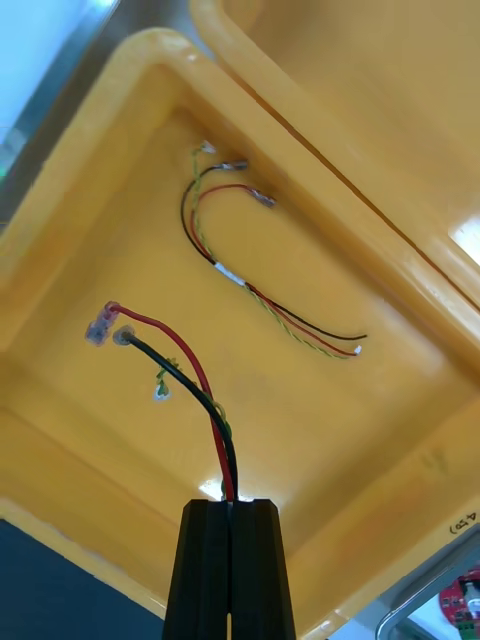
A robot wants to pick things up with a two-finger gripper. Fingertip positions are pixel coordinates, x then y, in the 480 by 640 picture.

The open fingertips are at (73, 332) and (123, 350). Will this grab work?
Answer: No

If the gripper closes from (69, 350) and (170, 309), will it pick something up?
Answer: Yes

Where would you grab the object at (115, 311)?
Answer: [[63, 312], [141, 336]]

